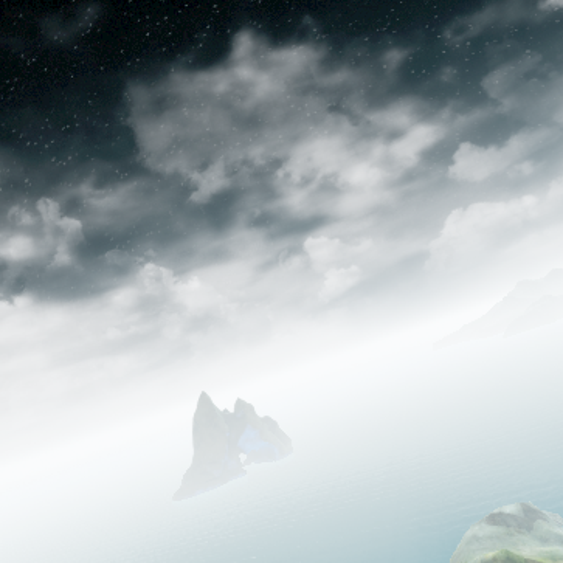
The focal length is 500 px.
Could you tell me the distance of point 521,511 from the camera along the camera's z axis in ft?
243

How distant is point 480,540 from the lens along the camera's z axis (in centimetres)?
6935

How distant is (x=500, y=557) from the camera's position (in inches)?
2265

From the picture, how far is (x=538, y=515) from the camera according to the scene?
2882 inches
